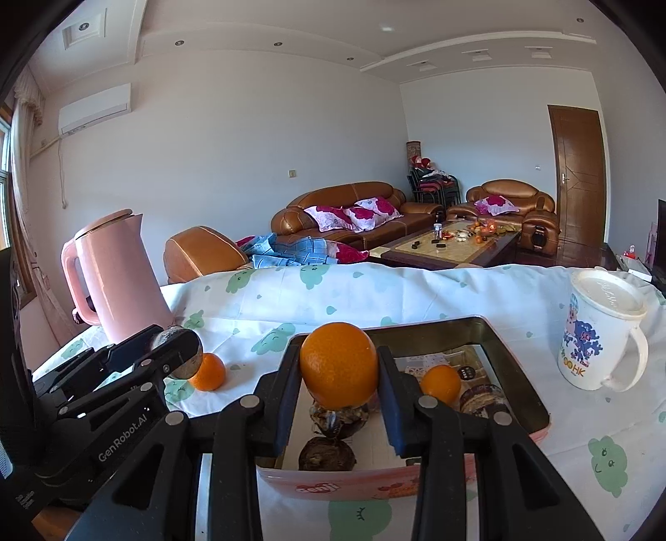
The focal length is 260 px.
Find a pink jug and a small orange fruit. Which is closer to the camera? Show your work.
Pink jug: at (119, 275), depth ≈ 28.6 cm
Small orange fruit: at (338, 356), depth ≈ 10.0 cm
Comparison: 10.0 < 28.6
Answer: small orange fruit
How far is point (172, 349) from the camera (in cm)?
13.2
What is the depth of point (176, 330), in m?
0.149
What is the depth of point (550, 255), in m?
2.155
